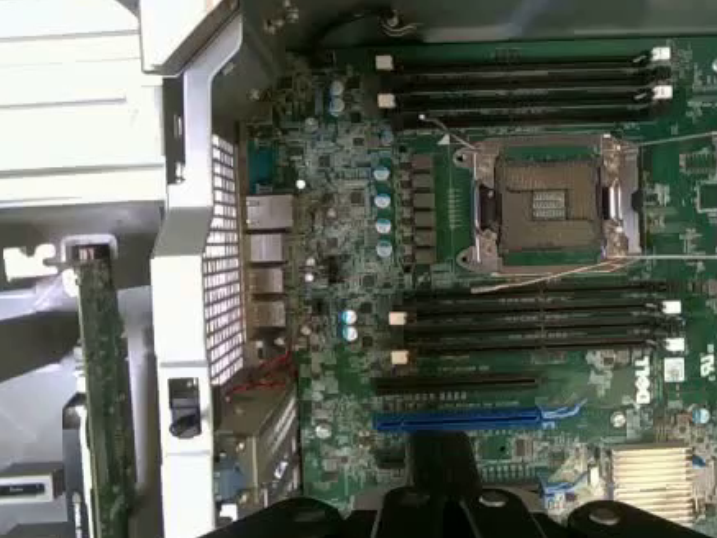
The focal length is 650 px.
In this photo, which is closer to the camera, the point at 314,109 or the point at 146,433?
the point at 314,109

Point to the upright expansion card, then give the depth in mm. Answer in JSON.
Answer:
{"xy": [105, 409], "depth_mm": 325}

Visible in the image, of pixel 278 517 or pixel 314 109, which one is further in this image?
pixel 314 109

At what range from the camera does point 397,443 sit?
0.36 meters

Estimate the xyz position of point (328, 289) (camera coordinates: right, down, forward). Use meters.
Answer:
(-0.016, 0.011, 0.359)

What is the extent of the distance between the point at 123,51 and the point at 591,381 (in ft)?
1.08

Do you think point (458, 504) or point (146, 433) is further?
point (146, 433)

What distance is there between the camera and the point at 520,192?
1.149ft

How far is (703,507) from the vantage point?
1.160ft

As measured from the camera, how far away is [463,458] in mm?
133

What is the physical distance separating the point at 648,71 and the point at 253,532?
326 millimetres

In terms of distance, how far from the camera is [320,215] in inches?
14.08

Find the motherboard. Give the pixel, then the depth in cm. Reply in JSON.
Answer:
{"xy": [586, 261], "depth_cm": 35.0}

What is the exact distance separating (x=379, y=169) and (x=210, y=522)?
0.20 m

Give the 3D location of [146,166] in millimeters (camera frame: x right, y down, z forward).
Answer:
(-124, -60, 384)

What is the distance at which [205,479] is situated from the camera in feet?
0.70

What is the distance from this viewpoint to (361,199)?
14.01 inches

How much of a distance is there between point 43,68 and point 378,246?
0.23 metres

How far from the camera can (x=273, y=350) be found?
1.148ft
